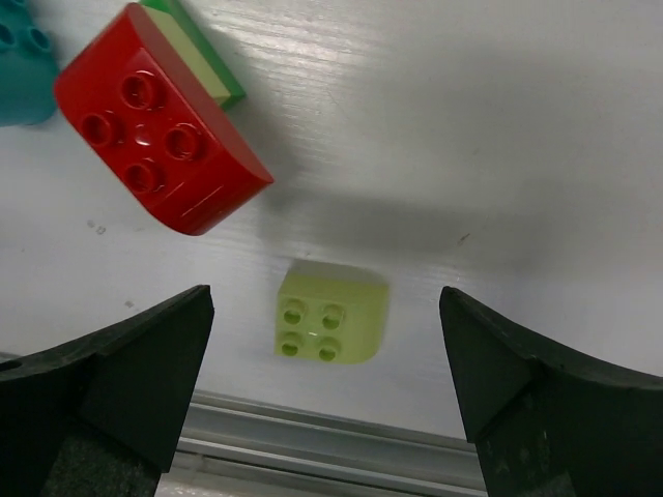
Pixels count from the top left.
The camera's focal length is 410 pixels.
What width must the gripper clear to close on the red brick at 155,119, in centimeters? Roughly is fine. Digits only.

3

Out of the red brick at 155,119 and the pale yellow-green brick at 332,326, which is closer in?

red brick

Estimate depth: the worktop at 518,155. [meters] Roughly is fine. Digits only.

0.16

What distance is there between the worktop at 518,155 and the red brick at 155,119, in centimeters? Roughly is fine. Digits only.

13

